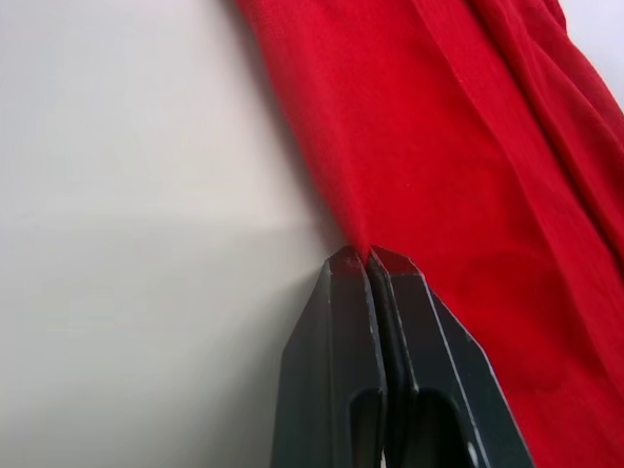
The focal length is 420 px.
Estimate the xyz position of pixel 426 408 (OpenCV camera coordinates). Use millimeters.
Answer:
(16, 24, 57)

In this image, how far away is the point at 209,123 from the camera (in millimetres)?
99

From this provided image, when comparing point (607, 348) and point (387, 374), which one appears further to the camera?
point (607, 348)

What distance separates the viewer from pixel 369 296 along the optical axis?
0.230ft

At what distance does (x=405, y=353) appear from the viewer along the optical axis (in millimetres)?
60

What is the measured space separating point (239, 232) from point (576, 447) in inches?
3.93

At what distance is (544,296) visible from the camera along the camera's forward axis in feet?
0.385

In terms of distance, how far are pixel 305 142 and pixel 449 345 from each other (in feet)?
0.187

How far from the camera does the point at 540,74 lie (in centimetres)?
17.1

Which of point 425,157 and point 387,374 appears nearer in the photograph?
point 387,374

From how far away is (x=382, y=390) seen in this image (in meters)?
0.055

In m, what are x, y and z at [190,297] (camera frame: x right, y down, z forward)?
(-0.024, 0.013, 0.083)

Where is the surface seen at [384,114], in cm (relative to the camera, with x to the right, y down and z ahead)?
(2.0, -3.4, 11.6)

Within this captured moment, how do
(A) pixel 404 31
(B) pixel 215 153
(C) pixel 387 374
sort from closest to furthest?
(C) pixel 387 374 < (B) pixel 215 153 < (A) pixel 404 31

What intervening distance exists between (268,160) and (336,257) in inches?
1.30

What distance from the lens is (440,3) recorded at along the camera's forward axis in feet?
0.502

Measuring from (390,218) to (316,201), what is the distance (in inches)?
0.77

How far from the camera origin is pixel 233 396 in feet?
0.263

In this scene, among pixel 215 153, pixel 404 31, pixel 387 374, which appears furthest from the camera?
pixel 404 31

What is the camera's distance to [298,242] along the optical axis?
0.098 metres

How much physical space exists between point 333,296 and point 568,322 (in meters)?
0.086

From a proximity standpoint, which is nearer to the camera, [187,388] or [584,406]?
[187,388]

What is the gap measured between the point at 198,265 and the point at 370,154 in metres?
0.052
